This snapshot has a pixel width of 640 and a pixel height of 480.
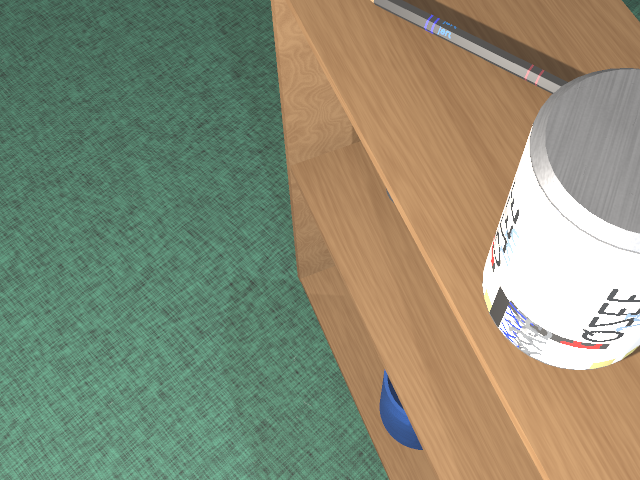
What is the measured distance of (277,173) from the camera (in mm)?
878

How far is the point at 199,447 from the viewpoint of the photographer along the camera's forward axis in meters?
0.74

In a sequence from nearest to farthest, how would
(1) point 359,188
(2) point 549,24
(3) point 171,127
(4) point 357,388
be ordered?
(2) point 549,24, (1) point 359,188, (4) point 357,388, (3) point 171,127

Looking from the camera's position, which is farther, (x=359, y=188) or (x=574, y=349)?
(x=359, y=188)

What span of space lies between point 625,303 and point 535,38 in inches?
7.84

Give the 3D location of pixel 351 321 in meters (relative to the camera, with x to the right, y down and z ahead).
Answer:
(0.030, 0.078, 0.785)

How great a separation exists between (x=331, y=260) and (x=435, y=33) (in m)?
0.40

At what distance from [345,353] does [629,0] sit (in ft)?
1.89

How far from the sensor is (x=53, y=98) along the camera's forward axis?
93.4cm

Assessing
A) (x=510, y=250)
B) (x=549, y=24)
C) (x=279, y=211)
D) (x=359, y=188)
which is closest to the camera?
(x=510, y=250)

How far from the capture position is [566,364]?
1.097 feet

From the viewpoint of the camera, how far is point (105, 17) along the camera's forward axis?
994mm

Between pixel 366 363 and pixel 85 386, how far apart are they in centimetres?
26.5

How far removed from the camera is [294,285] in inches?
32.00

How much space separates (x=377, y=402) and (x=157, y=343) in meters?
0.22

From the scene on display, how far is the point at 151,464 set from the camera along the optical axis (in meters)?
0.73

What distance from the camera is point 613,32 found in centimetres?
43.3

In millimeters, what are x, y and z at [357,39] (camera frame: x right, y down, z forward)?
(20, -107, 434)

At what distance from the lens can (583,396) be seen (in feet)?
1.11

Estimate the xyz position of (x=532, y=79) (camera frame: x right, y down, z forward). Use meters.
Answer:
(0.107, -0.081, 0.411)

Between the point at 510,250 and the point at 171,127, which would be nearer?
the point at 510,250

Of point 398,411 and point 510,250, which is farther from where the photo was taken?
point 398,411

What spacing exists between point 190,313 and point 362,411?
0.639 feet
